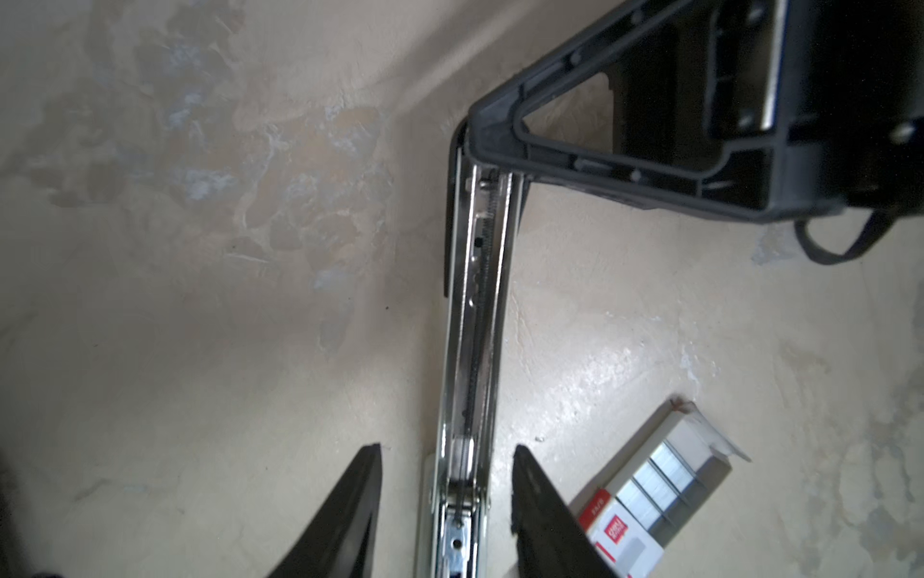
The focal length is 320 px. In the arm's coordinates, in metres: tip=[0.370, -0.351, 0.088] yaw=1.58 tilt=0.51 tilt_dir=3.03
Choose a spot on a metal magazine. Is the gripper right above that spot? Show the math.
Metal magazine: pixel (475, 309)
Spot straight below the gripper: (431, 392)
Error right in the picture: about 0.017 m
Error up in the picture: about 0.041 m
Picture right, in the arm's axes = (cos(yaw), sin(yaw)) = (cos(1.58), sin(1.58)) = (-0.009, 1.000)
Picture up, in the arm's axes = (-sin(yaw), cos(yaw)) = (-1.000, -0.009)
Move = error right * picture right + error up * picture up = 0.017 * (-0.009, 1.000) + 0.041 * (-1.000, -0.009) = (-0.041, 0.017) m
Target = tip + move = (0.370, -0.351) + (-0.041, 0.017) = (0.329, -0.334) m
Distance to move = sqrt((-0.041)^2 + 0.017^2) = 0.044 m
Lined up (within 0.02 m)? 0.044 >= 0.02, so no
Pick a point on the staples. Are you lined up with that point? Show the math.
Staples: pixel (655, 480)
Spot straight below the gripper: (431, 392)
Error right in the picture: about 0.117 m
Error up in the picture: about -0.044 m
Picture right, in the arm's axes = (cos(yaw), sin(yaw)) = (cos(1.58), sin(1.58)) = (-0.009, 1.000)
Picture up, in the arm's axes = (-sin(yaw), cos(yaw)) = (-1.000, -0.009)
Move = error right * picture right + error up * picture up = 0.117 * (-0.009, 1.000) + (-0.044) * (-1.000, -0.009) = (0.043, 0.117) m
Target = tip + move = (0.370, -0.351) + (0.043, 0.117) = (0.413, -0.234) m
Distance to move = sqrt(0.043^2 + 0.117^2) = 0.125 m
Lined up (within 0.02 m)? 0.125 >= 0.02, so no
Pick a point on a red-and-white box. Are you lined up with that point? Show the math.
Red-and-white box: pixel (617, 532)
Spot straight below the gripper: (431, 392)
Error right in the picture: about 0.093 m
Error up in the picture: about -0.066 m
Picture right, in the arm's axes = (cos(yaw), sin(yaw)) = (cos(1.58), sin(1.58)) = (-0.009, 1.000)
Picture up, in the arm's axes = (-sin(yaw), cos(yaw)) = (-1.000, -0.009)
Move = error right * picture right + error up * picture up = 0.093 * (-0.009, 1.000) + (-0.066) * (-1.000, -0.009) = (0.065, 0.094) m
Target = tip + move = (0.370, -0.351) + (0.065, 0.094) = (0.435, -0.257) m
Distance to move = sqrt(0.065^2 + 0.094^2) = 0.114 m
Lined up (within 0.02 m)? 0.114 >= 0.02, so no
